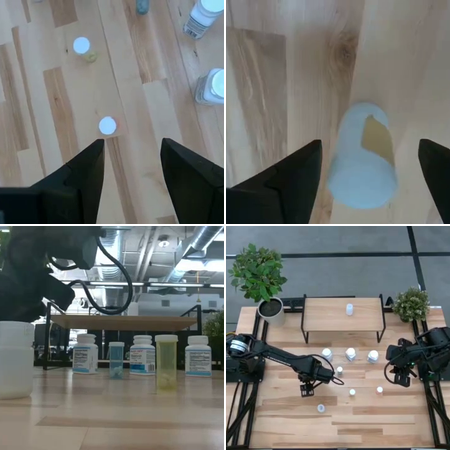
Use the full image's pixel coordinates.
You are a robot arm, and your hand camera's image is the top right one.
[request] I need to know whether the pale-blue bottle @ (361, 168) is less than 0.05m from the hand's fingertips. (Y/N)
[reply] Y
